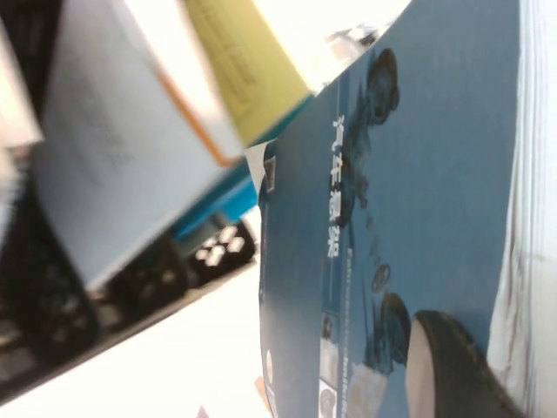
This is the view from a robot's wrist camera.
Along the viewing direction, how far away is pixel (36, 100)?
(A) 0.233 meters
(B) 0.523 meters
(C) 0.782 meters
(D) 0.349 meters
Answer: D
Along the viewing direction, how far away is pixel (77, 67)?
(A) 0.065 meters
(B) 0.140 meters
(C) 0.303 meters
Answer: C
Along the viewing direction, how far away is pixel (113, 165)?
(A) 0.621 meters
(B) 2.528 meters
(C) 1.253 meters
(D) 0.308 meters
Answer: D
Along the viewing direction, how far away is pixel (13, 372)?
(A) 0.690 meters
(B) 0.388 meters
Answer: B
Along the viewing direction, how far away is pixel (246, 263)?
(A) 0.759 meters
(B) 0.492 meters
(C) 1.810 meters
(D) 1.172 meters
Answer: B
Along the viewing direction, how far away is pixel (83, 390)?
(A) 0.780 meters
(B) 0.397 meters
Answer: B
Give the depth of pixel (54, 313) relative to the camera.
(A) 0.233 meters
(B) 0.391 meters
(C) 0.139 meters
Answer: B
